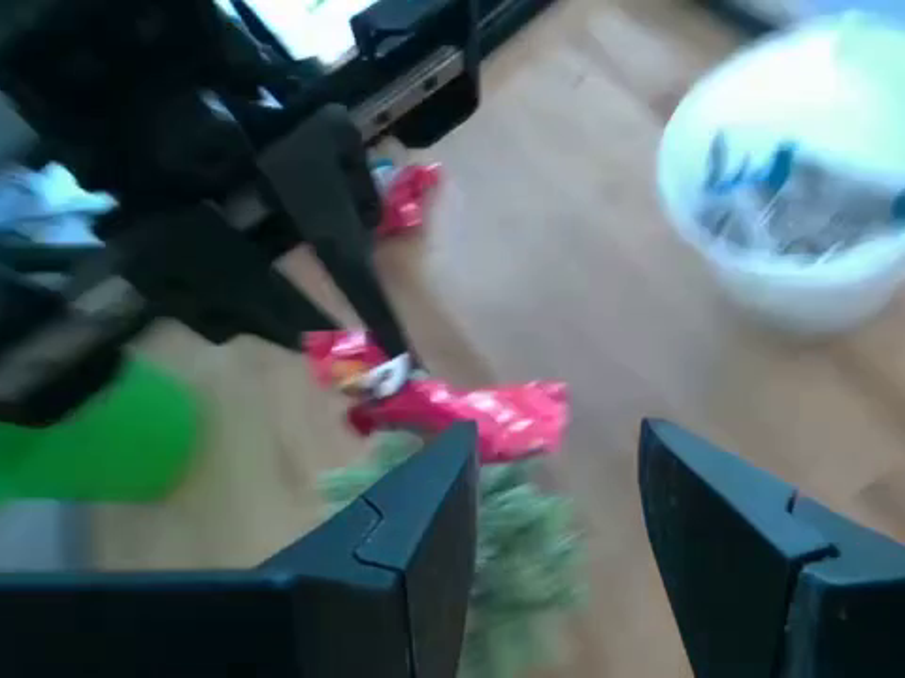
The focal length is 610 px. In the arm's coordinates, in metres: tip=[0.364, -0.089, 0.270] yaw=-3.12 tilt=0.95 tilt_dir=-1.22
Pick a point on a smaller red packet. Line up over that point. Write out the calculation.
Smaller red packet: pixel (525, 441)
Where the gripper would land: (741, 605)
Gap right in the picture ≈ -0.019 m
Gap up in the picture ≈ 0.010 m
Picture right, in the arm's axes = (cos(yaw), sin(yaw)) = (cos(-3.12), sin(-3.12)) = (-1.000, -0.022)
Picture up, in the arm's axes = (-sin(yaw), cos(yaw)) = (0.022, -1.000)
Move = gap right · picture right + gap up · picture up = -0.019 · (-1.000, -0.022) + 0.010 · (0.022, -1.000) = (0.019, -0.010) m
Target = tip + move = (0.364, -0.089) + (0.019, -0.010) = (0.383, -0.099) m
Length of the move = √(0.019² + (-0.010)²) = 0.021 m
Lined up before the move (within 0.02 m)? 0.021 ≥ 0.02, so no
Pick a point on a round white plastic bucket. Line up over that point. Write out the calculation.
Round white plastic bucket: pixel (851, 85)
Where the gripper would land: (741, 605)
Gap right in the picture ≈ 0.113 m
Gap up in the picture ≈ 0.250 m
Picture right, in the arm's axes = (cos(yaw), sin(yaw)) = (cos(-3.12), sin(-3.12)) = (-1.000, -0.022)
Picture up, in the arm's axes = (-sin(yaw), cos(yaw)) = (0.022, -1.000)
Move = gap right · picture right + gap up · picture up = 0.113 · (-1.000, -0.022) + 0.250 · (0.022, -1.000) = (-0.107, -0.252) m
Target = tip + move = (0.364, -0.089) + (-0.107, -0.252) = (0.257, -0.341) m
Length of the move = √((-0.107)² + (-0.252)²) = 0.274 m
Lined up before the move (within 0.02 m)? 0.274 ≥ 0.02, so no
